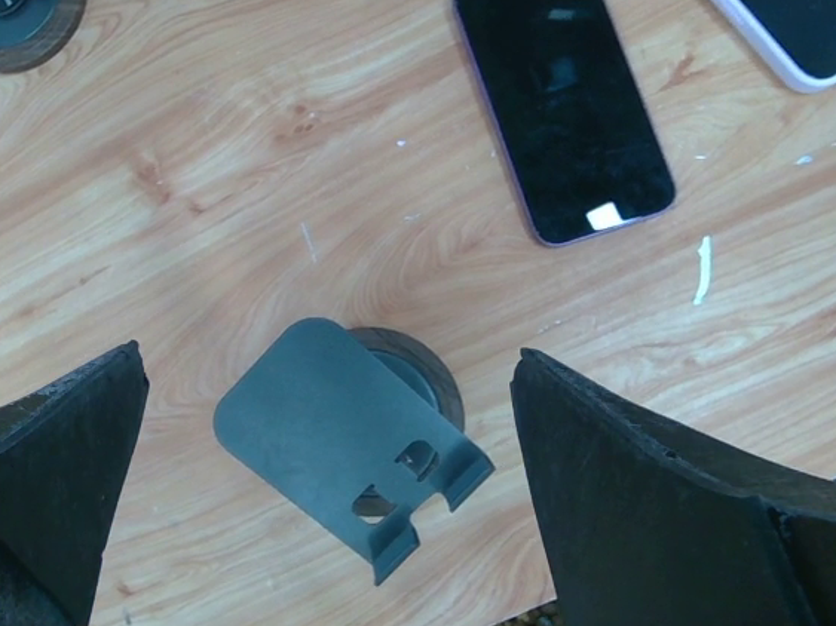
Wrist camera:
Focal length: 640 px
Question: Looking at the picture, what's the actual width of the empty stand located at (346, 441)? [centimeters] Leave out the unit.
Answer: 9.3

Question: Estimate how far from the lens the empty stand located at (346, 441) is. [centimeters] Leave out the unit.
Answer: 25.9

